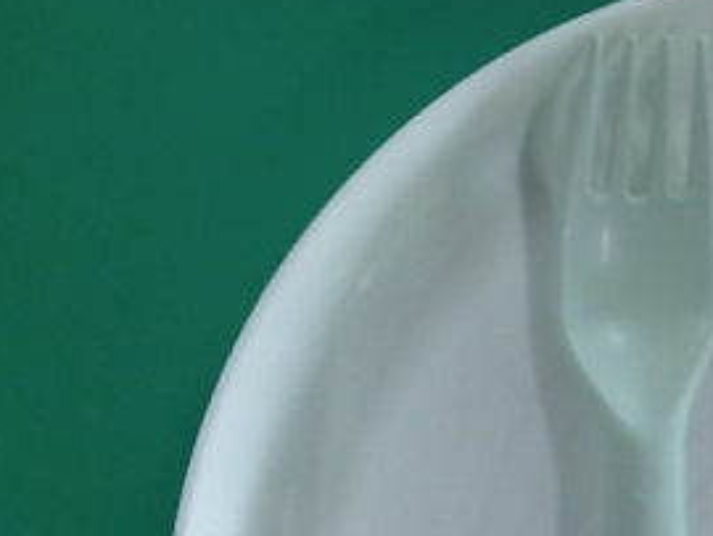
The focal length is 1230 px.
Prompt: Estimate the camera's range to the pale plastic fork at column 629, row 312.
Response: 0.178 meters

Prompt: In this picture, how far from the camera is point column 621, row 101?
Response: 0.172 meters

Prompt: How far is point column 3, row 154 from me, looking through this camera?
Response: 0.197 meters

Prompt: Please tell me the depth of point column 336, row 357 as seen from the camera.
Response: 0.183 meters

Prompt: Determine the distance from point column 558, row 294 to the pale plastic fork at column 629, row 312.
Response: 0.011 meters

